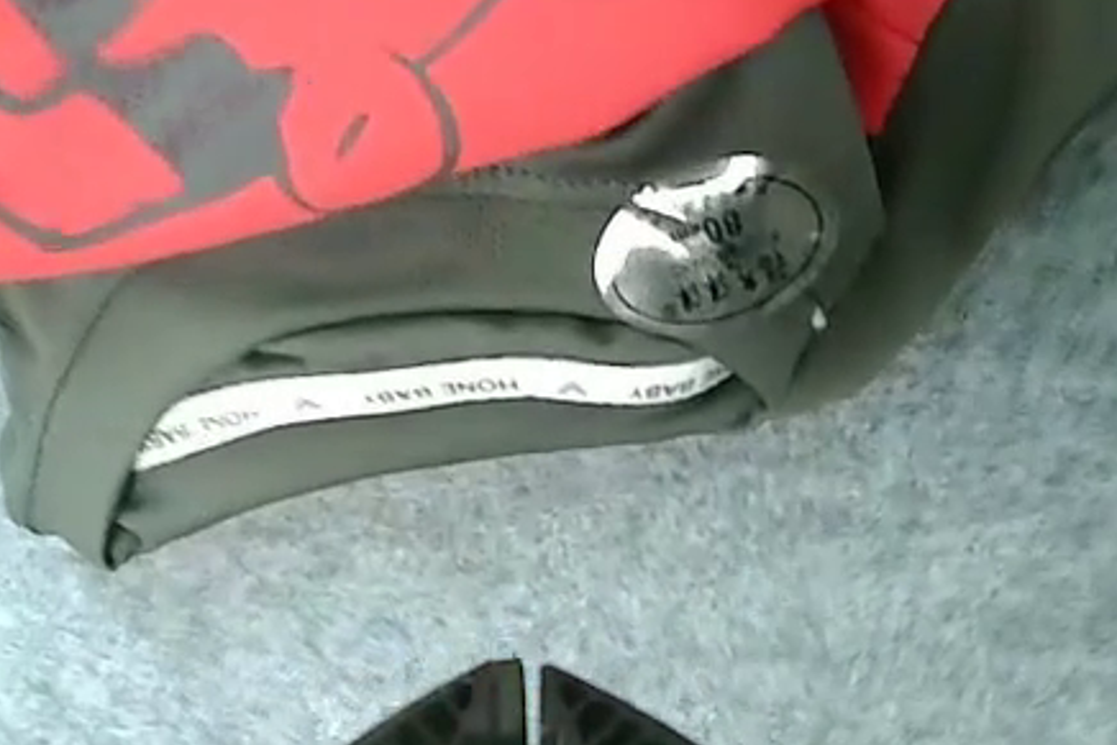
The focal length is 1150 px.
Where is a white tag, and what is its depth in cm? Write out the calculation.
Location: (211, 418)
Edge pixels: (152, 431), (714, 360)
Apparent size = sqrt((714 - 152)^2 + (431 - 360)^2) = 566 px
Physical size ≈ 9.6 cm
Depth = focal length * physical size / apparent size = 1150 * 9.6 / 566 = 19.5 cm
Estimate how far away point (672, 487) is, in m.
0.22
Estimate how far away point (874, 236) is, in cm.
18.2
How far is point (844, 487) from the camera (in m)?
0.22
